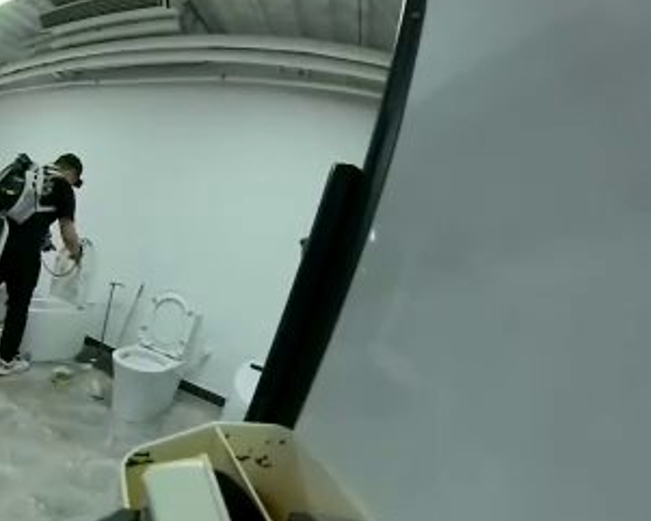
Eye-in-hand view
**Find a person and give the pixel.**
[9, 266]

